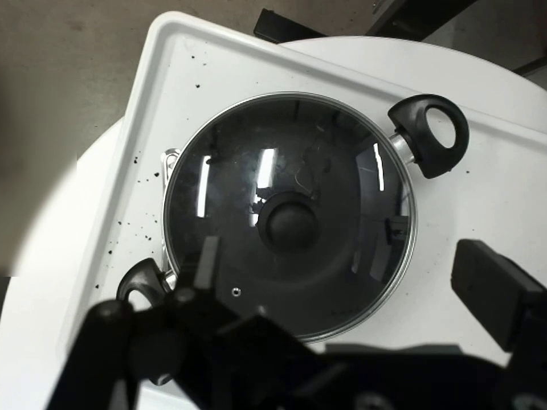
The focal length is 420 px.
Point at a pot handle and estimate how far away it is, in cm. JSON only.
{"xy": [425, 136], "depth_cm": 40.0}
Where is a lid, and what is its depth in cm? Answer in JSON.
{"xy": [332, 165], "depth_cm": 46.5}
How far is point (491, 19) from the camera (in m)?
1.189
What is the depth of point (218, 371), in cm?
9.7
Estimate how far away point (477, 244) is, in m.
0.154
